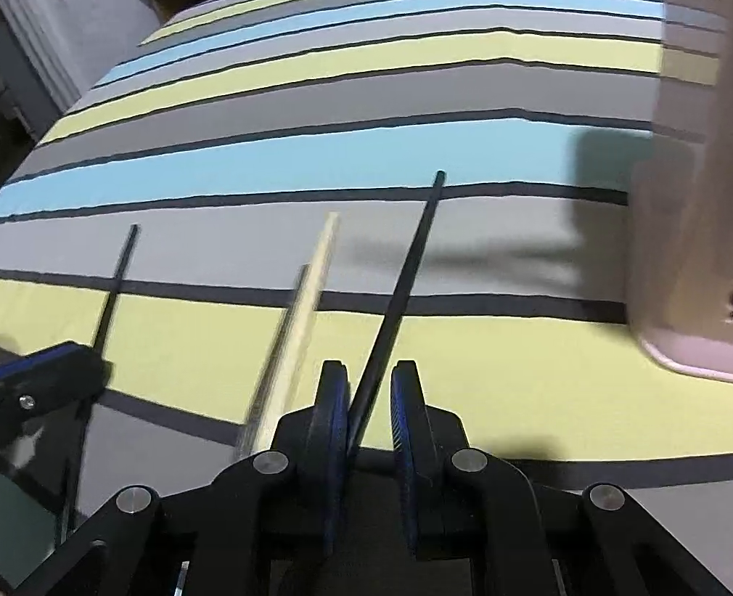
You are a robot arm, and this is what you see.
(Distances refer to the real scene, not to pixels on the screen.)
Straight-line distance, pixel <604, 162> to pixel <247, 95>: 22 cm.
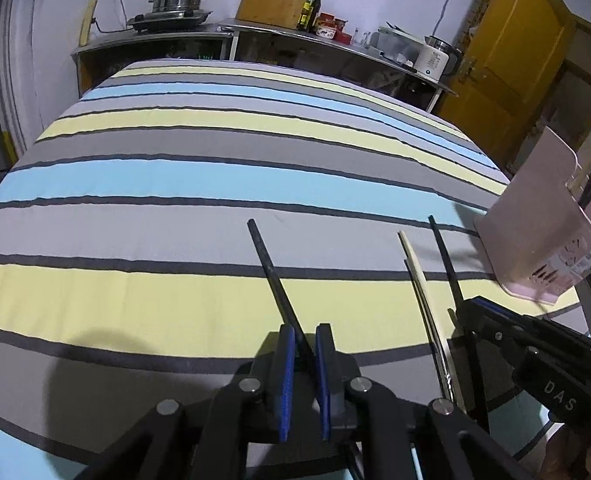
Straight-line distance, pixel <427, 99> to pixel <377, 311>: 147 cm.
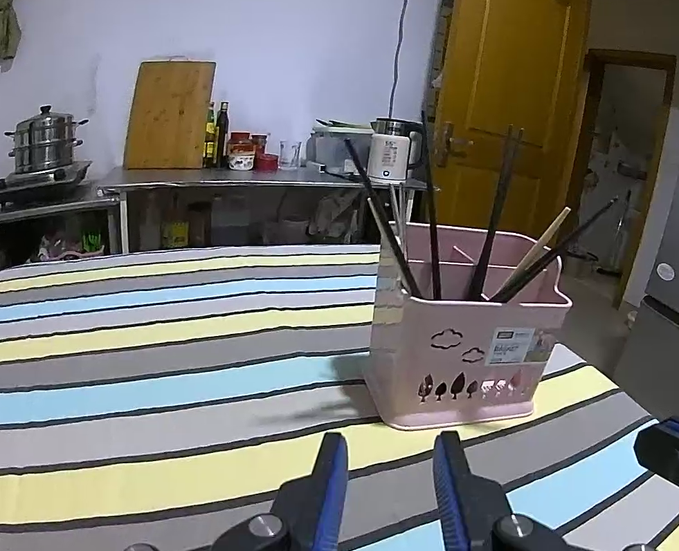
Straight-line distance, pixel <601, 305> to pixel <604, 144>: 155 cm.
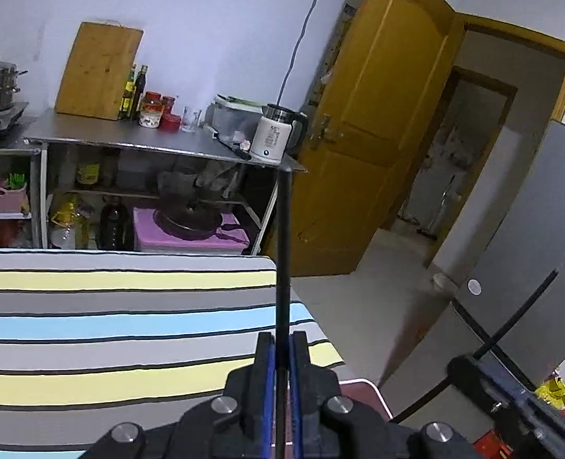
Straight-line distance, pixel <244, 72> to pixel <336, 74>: 47 cm.
